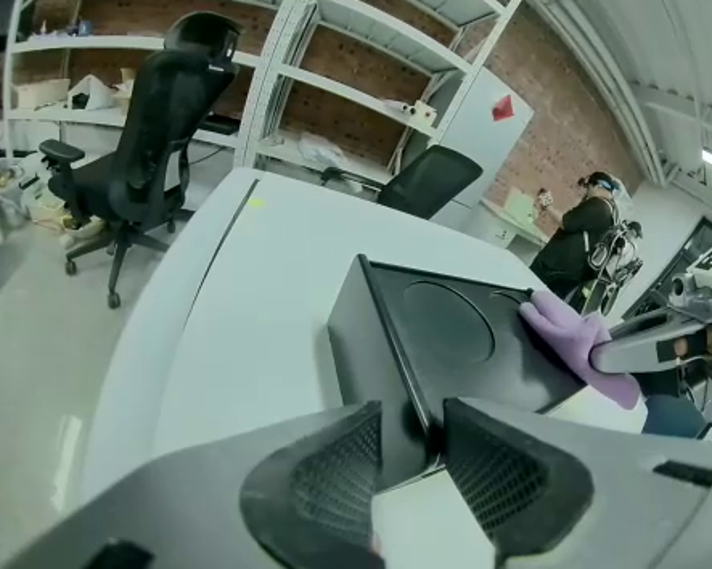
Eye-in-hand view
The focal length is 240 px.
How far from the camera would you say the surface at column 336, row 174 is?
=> It's roughly 47.5 inches from the lens.
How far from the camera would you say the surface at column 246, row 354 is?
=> It's roughly 7.3 inches from the lens.
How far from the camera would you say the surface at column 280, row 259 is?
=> It's roughly 11.2 inches from the lens.
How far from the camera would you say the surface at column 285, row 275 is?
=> It's roughly 10.5 inches from the lens.
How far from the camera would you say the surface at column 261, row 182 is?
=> It's roughly 16.3 inches from the lens.
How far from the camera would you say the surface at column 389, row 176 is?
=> It's roughly 69.2 inches from the lens.
